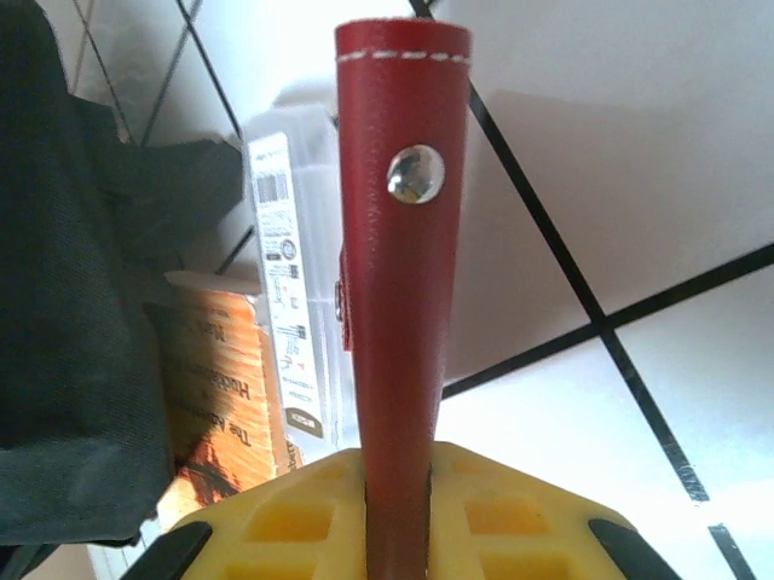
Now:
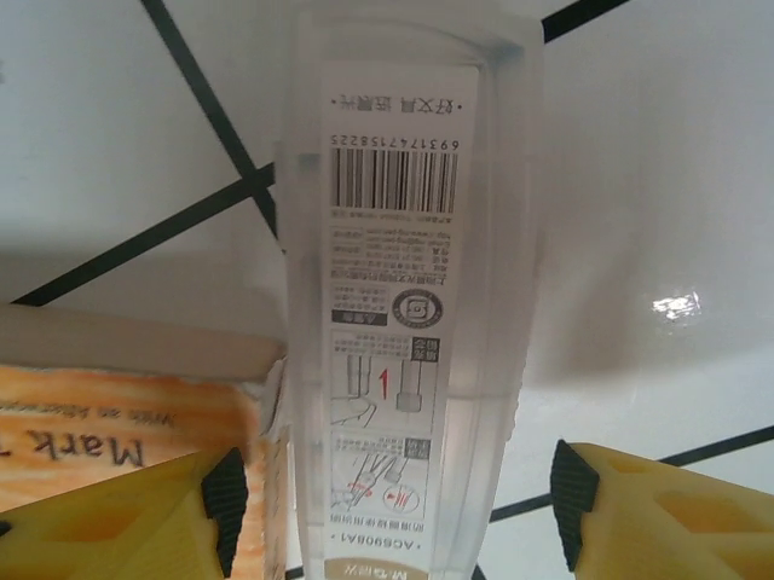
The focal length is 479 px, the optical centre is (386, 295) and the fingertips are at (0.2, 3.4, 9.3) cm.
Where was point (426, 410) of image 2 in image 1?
[300, 307]
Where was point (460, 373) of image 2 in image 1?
[308, 285]
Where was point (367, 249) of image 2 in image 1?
[270, 222]
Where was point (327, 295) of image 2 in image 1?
[263, 246]
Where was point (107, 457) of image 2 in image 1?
[214, 335]
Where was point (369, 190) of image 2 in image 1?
[267, 194]
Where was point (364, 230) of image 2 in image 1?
[268, 213]
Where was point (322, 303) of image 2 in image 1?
[263, 251]
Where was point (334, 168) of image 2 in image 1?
[257, 187]
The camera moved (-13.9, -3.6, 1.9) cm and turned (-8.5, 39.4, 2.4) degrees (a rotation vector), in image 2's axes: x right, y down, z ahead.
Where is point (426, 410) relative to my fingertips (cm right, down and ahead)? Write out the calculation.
Same point in image 1: (300, 307)
Lens distortion: small
Corrected for the turn = (300, 307) rotated by (8.5, -39.4, -2.4) degrees = (-181, 235)
Parallax in x = -181 - 426 = -607 px
Pixels from centre = -181 - 386 = -567 px
Depth = (focal length * move right - pixels from centre * move ahead) / parallax = (479 * (-13.9) - (-567) * 1.9) / (-607) = (-6658.1 - (-1077.3)) / (-607) = -5580.8 / (-607) = 9.2 cm
Right of the camera = (x - centre x) * depth / focal length = (426 - 386) * 9.2 / 479 = 0.8 cm
Down from the camera = (y - centre y) * depth / focal length = (410 - 295) * 9.2 / 479 = 2.2 cm
Offset = (right, down, depth) - fingertips = (0.8, 2.2, 9.2) - (0.2, 3.4, 9.3) = (0.6, -1.2, -0.1) cm
Between the fingers? maybe
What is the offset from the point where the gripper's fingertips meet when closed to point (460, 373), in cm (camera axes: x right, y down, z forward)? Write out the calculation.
Same point in image 1: (308, 285)
Lens distortion: small
Corrected for the turn = (308, 285) rotated by (8.5, -39.4, -2.4) degrees = (-169, 201)
Parallax in x = -169 - 460 = -629 px
Pixels from centre = -169 - 386 = -555 px
Depth = (focal length * move right - pixels from centre * move ahead) / parallax = (479 * (-13.9) - (-555) * 1.9) / (-629) = (-6658.1 - (-1054.5)) / (-629) = -5603.6 / (-629) = 8.9 cm
Right of the camera = (x - centre x) * depth / focal length = (460 - 386) * 8.9 / 479 = 1.4 cm
Down from the camera = (y - centre y) * depth / focal length = (373 - 295) * 8.9 / 479 = 1.4 cm
Offset = (right, down, depth) - fingertips = (1.4, 1.4, 8.9) - (0.2, 3.4, 9.3) = (1.2, -2.0, -0.4) cm
Between the fingers? no
